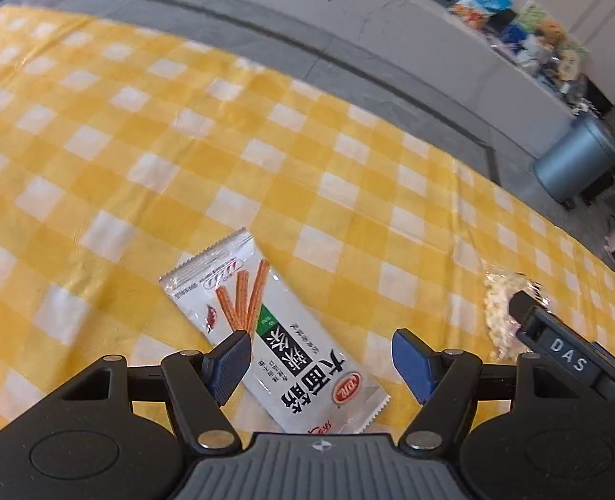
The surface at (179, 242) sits 19.8 cm from the camera.
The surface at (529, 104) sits 121.4 cm from the camera.
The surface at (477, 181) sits 35.1 cm from the camera.
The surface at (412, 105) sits 118.0 cm from the camera.
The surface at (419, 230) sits 28.4 cm from the camera.
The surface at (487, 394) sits 8.4 cm from the camera.
